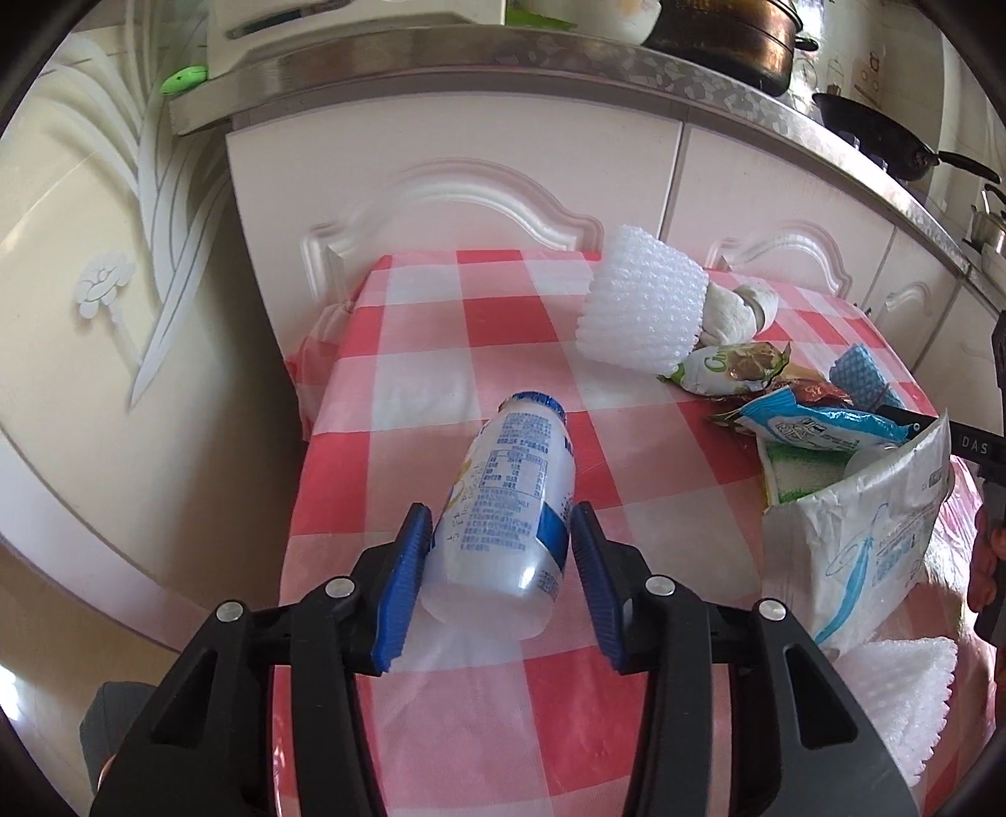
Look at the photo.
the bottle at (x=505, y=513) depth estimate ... 100 millimeters.
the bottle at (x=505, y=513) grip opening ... 36 millimeters.
